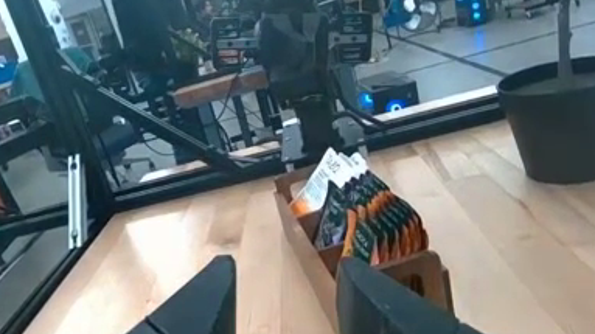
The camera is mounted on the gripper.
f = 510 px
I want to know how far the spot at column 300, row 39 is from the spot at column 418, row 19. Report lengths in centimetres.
about 444.7 centimetres

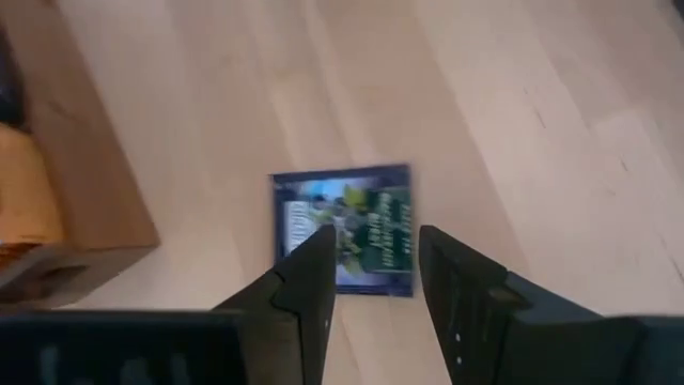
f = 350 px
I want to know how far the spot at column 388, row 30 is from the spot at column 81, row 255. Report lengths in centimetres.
about 19.8 centimetres

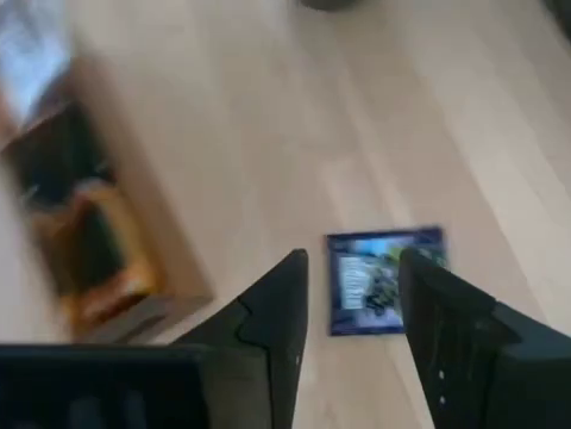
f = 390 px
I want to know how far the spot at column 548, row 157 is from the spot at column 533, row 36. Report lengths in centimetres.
about 9.0 centimetres

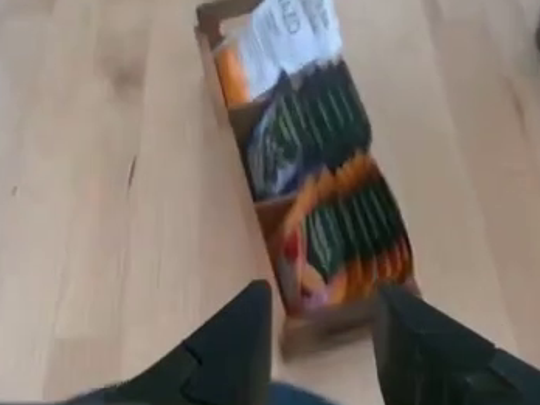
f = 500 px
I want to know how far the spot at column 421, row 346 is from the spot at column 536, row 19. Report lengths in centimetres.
about 42.8 centimetres

